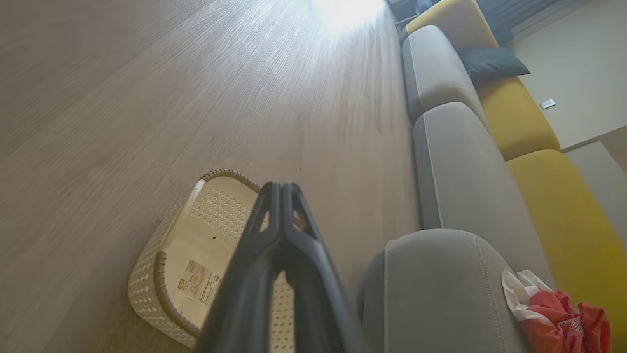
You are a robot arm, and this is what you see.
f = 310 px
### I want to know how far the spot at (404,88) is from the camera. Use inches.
87.4

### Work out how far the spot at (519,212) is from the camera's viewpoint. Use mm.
1380

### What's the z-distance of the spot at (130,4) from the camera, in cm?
62.8

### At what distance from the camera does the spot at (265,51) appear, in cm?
98.8

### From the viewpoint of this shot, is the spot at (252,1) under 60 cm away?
No

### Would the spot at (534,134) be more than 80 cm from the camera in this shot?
Yes

